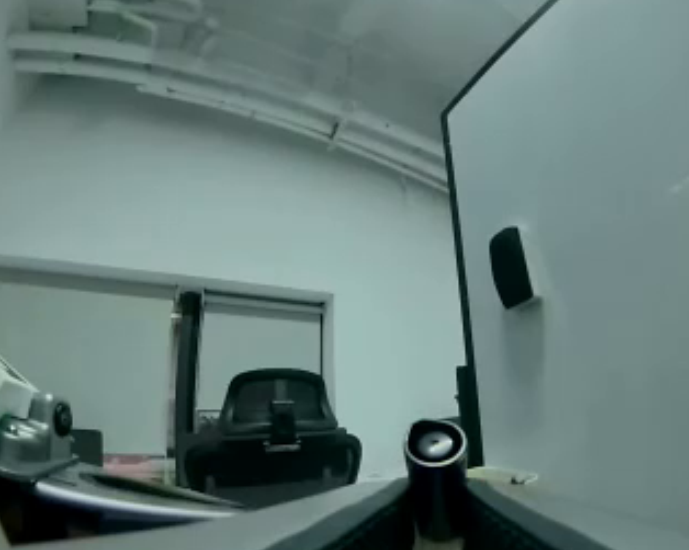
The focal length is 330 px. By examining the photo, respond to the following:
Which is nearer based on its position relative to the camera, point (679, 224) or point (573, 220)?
point (679, 224)

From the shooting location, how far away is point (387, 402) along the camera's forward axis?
197.8 centimetres

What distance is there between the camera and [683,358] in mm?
192

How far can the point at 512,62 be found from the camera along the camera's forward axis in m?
0.50

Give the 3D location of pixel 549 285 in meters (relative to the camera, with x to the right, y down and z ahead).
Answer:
(0.256, 0.009, 0.365)

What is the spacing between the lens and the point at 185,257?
1.89 metres

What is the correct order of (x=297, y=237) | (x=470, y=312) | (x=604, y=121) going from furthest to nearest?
(x=297, y=237) → (x=470, y=312) → (x=604, y=121)

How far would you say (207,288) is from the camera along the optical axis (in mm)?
1946

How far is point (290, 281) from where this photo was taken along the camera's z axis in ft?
6.74

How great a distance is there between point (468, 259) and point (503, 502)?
0.51 m

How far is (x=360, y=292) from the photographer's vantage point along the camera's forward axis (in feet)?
7.19

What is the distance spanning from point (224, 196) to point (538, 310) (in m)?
2.04

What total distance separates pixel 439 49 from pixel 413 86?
37.8 cm

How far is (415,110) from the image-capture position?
9.054ft

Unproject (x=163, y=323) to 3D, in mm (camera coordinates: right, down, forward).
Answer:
(-1025, 246, 1844)

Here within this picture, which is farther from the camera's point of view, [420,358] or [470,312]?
[420,358]

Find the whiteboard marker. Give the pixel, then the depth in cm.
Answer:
(435, 518), 7.9 cm

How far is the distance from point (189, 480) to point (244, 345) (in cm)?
116.3
